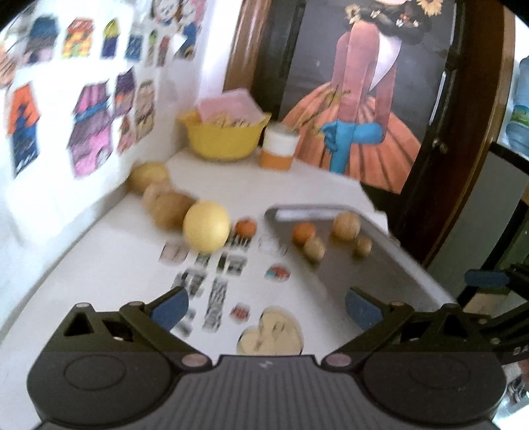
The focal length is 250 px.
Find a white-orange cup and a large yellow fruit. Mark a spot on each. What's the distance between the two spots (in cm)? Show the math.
White-orange cup: pixel (280, 144), depth ≈ 52.4 cm
Large yellow fruit: pixel (206, 223), depth ≈ 26.6 cm
Offset across the image ≈ 20.7 cm
Depth offset = 52.4 - 26.6 = 25.8 cm
Distance = √(offset across the image² + depth offset²) = √(20.7² + 25.8²) = 33.1 cm
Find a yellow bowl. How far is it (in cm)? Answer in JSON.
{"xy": [214, 142], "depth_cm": 49.2}
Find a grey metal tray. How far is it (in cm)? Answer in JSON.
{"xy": [388, 274], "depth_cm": 32.5}
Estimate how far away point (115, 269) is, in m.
0.23
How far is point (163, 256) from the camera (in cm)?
27.0
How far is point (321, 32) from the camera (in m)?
0.63
